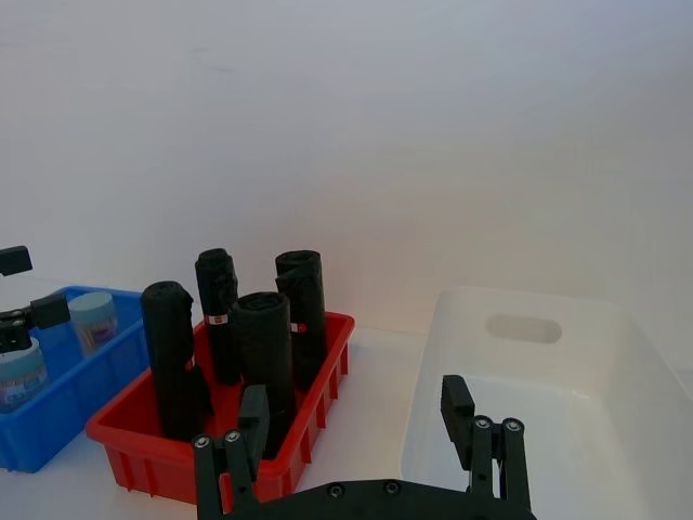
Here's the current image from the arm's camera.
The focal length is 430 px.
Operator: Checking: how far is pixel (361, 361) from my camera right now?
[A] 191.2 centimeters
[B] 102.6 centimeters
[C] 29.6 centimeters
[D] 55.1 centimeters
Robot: D
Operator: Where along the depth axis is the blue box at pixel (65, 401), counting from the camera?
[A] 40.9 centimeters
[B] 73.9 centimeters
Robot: A
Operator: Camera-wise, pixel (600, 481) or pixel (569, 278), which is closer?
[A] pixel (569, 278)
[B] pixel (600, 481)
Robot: B
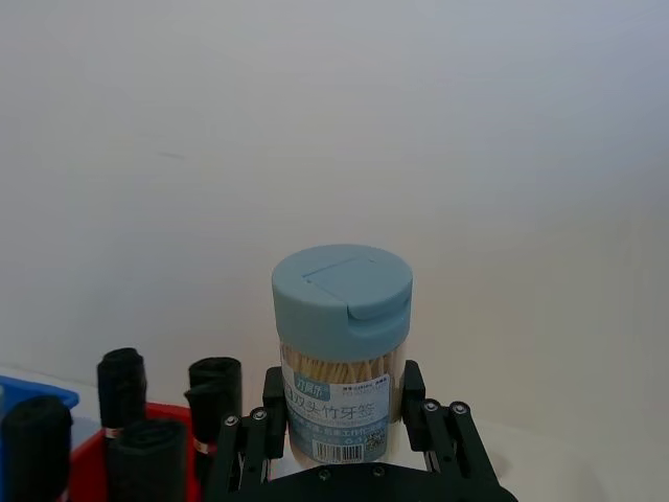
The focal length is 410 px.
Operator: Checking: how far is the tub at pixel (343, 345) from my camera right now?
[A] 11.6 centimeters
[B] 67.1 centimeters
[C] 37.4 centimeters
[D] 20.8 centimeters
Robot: A
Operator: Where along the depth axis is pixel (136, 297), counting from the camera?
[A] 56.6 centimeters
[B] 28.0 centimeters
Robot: A
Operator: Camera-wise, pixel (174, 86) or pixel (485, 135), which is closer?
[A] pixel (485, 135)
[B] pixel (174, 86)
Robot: A
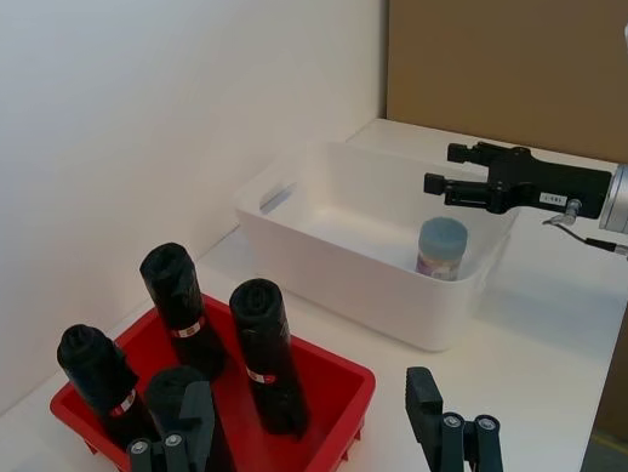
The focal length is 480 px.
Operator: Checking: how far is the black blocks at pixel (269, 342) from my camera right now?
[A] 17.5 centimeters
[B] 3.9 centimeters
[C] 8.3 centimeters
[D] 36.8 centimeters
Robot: D
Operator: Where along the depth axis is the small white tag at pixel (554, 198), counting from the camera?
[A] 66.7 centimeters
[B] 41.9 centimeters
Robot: B
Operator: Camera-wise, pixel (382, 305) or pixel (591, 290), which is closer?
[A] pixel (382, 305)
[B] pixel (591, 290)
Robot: A
